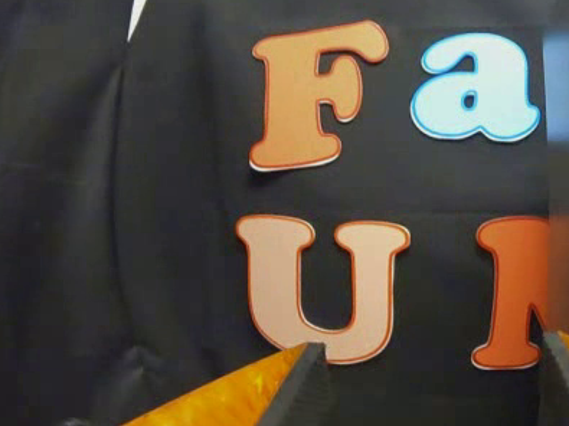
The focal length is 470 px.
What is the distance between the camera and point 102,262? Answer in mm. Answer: 922mm
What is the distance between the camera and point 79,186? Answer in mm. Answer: 901mm
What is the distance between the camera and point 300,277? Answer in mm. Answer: 829mm
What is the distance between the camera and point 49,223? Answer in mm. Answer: 824mm
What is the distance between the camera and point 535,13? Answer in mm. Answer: 710mm
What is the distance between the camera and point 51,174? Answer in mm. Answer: 833mm
